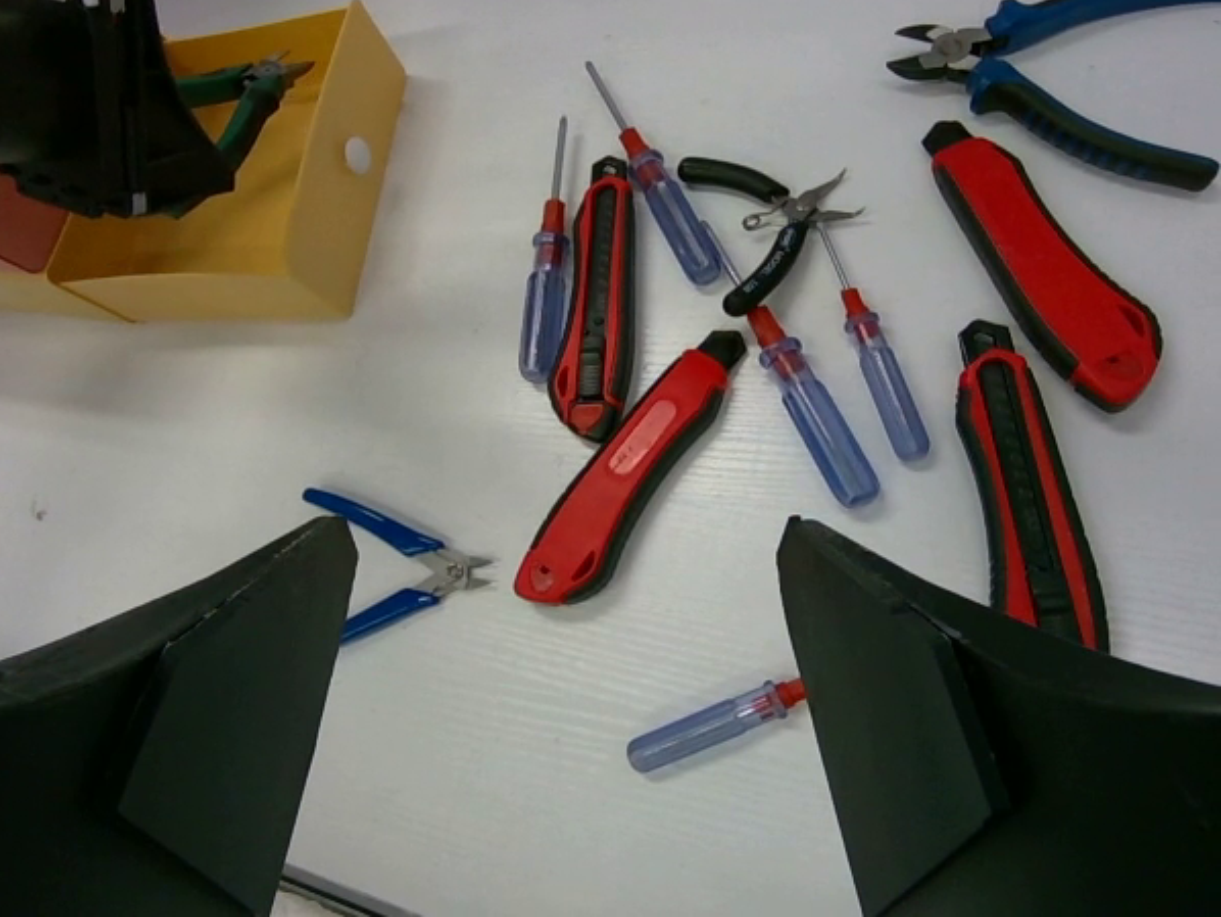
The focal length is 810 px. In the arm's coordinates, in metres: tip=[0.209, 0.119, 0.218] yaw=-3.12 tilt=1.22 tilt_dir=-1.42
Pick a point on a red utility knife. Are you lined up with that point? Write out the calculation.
Red utility knife: at (574, 554)
Where the gripper would land if it went straight down: (744, 632)
Offset right in the image: about -0.070 m
Offset up in the image: about 0.036 m
Image right, in the arm's axes = (cos(yaw), sin(yaw)) = (cos(-3.12), sin(-3.12)) = (-1.000, -0.022)
Image up, in the arm's axes = (-sin(yaw), cos(yaw)) = (0.022, -1.000)
Move = offset right * image right + offset up * image up = -0.070 * (-1.000, -0.022) + 0.036 * (0.022, -1.000) = (0.071, -0.034) m
Target = tip + move = (0.209, 0.119) + (0.071, -0.034) = (0.280, 0.085) m
Length of the move = sqrt(0.071^2 + (-0.034)^2) = 0.079 m
Lined up (within 0.02 m)? 0.079 >= 0.02, so no
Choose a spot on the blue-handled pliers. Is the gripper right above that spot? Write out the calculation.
Blue-handled pliers: at (452, 568)
Where the gripper would land if it went straight down: (744, 632)
Offset right in the image: about -0.140 m
Offset up in the image: about 0.035 m
Image right, in the arm's axes = (cos(yaw), sin(yaw)) = (cos(-3.12), sin(-3.12)) = (-1.000, -0.022)
Image up, in the arm's axes = (-sin(yaw), cos(yaw)) = (0.022, -1.000)
Move = offset right * image right + offset up * image up = -0.140 * (-1.000, -0.022) + 0.035 * (0.022, -1.000) = (0.141, -0.032) m
Target = tip + move = (0.209, 0.119) + (0.141, -0.032) = (0.350, 0.087) m
Length of the move = sqrt(0.141^2 + (-0.032)^2) = 0.145 m
Lined up (within 0.02 m)? 0.145 >= 0.02, so no
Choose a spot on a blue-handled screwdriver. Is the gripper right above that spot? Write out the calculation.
Blue-handled screwdriver: at (548, 284)
Where the gripper would land if it went straight down: (744, 632)
Offset right in the image: about -0.086 m
Offset up in the image: about 0.178 m
Image right, in the arm's axes = (cos(yaw), sin(yaw)) = (cos(-3.12), sin(-3.12)) = (-1.000, -0.022)
Image up, in the arm's axes = (-sin(yaw), cos(yaw)) = (0.022, -1.000)
Move = offset right * image right + offset up * image up = -0.086 * (-1.000, -0.022) + 0.178 * (0.022, -1.000) = (0.090, -0.176) m
Target = tip + move = (0.209, 0.119) + (0.090, -0.176) = (0.299, -0.057) m
Length of the move = sqrt(0.090^2 + (-0.176)^2) = 0.198 m
Lined up (within 0.02 m)? 0.198 >= 0.02, so no
